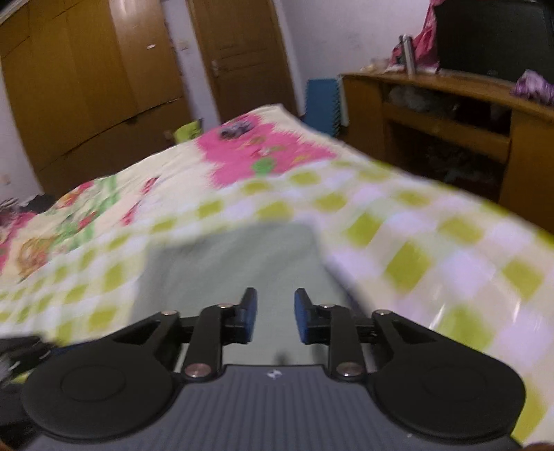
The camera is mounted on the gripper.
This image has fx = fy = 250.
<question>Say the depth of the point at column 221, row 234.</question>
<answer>0.27 meters</answer>
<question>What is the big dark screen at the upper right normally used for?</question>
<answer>It is normally used for watching shows and films.</answer>
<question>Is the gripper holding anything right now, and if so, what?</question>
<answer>No, it looks empty</answer>
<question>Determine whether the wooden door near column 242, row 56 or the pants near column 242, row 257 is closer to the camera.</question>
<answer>The pants</answer>
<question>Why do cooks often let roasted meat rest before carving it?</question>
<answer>Resting helps the meat keep more of its juices when it is cut.</answer>
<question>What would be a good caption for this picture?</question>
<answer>A robot gripper reaches toward a folded grey garment on a patterned yellow and white bedspread.</answer>
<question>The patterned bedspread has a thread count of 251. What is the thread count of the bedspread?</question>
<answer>251</answer>
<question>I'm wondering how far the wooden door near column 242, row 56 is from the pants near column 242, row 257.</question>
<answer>2.78 meters</answer>
